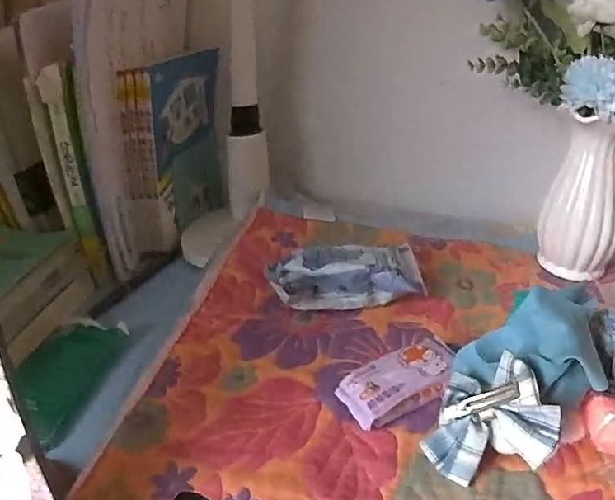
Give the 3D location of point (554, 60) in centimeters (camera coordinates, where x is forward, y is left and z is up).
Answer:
(42.6, -22.3, 19.4)

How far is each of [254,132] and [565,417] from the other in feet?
1.42

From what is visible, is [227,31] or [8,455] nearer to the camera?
[8,455]

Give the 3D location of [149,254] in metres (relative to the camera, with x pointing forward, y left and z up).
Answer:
(0.548, 0.177, 0.001)

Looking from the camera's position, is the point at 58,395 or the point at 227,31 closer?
the point at 58,395

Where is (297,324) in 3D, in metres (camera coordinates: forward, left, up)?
(0.410, 0.009, -0.060)

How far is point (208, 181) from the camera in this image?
2.089 ft

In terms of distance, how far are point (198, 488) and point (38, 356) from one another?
22.3 cm

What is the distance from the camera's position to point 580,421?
0.26 metres

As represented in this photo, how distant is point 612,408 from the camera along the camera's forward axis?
0.814ft

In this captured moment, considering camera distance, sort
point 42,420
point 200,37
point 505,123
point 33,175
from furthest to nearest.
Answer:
1. point 200,37
2. point 505,123
3. point 33,175
4. point 42,420

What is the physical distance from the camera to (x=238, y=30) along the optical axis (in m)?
0.50

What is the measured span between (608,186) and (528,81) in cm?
12.3

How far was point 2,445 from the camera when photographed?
0.730 feet

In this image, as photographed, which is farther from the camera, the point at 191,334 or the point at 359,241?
the point at 359,241

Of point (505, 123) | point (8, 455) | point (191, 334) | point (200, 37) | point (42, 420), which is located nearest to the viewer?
point (8, 455)

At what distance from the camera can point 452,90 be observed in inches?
20.93

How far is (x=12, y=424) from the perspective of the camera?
229 mm

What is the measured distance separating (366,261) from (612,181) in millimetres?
241

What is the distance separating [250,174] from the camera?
0.57m

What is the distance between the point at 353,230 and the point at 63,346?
30.9 cm

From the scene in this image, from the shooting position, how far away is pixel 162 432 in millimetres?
308

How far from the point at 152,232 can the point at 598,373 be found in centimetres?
45.3
